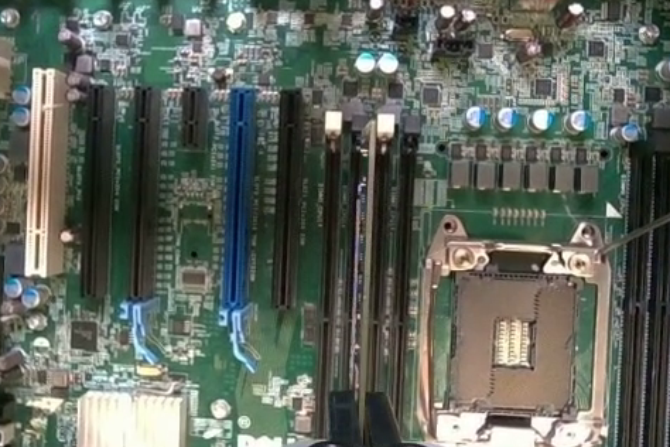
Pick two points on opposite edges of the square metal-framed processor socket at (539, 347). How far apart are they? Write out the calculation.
Physical span ≈ 7.9 cm
Edge pixels: (419, 342), (610, 351)
Span in pixels = √((610 − 419)² + (351 − 342)²) = 191 px
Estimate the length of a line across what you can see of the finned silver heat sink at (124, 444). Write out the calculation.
Physical span ≈ 4.5 cm
Edge pixels: (77, 444), (184, 444)
Span in pixels = 184 − 77 = 107 px
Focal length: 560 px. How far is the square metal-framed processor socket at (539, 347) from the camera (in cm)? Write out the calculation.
Distance = focal length × physical span / span in pixels = 560 × 7.9 / 191 = 23.2 cm
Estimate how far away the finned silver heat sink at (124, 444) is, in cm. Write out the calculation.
Distance = focal length × physical span / span in pixels = 560 × 4.5 / 107 = 23.6 cm
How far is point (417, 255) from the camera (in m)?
0.23
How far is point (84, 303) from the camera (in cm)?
24.2
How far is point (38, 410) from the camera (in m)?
0.24
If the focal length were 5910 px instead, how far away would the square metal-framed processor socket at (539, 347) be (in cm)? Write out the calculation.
Distance = focal length × physical span / span in pixels = 5910 × 7.9 / 191 = 244.4 cm
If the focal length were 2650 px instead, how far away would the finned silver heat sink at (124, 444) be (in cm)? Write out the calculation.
Distance = focal length × physical span / span in pixels = 2650 × 4.5 / 107 = 111.4 cm
